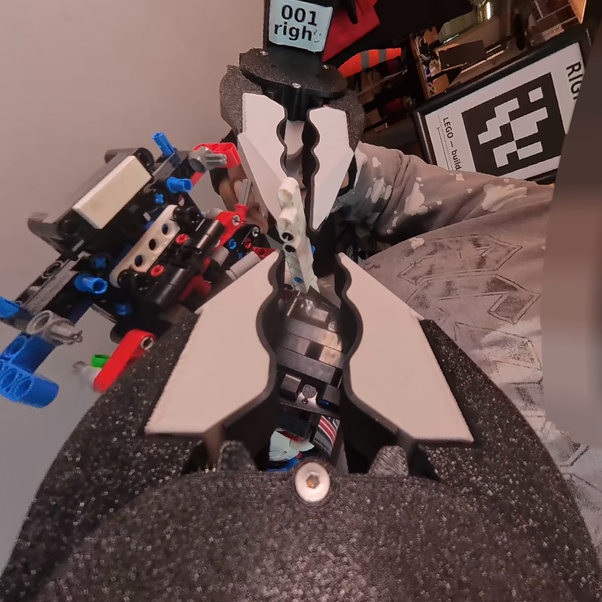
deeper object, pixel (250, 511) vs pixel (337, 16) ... pixel (337, 16)
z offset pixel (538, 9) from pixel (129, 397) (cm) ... 399
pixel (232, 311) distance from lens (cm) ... 10
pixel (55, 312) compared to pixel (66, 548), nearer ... pixel (66, 548)
